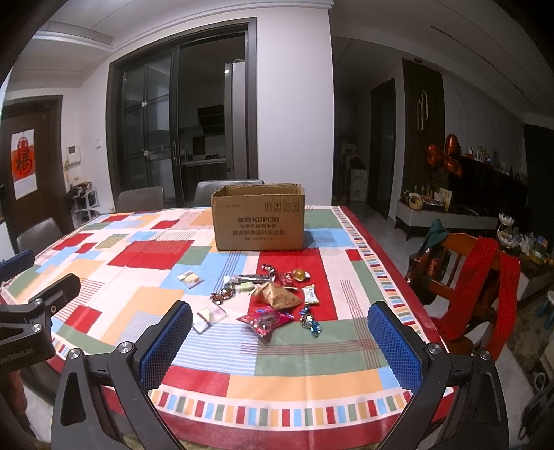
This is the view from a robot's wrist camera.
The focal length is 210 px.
Relative to the camera, the red packet sits at a depth of 32.1cm.
The width across the cardboard box works out to 23.2cm.
The camera is separated from the cardboard box by 52.6cm.
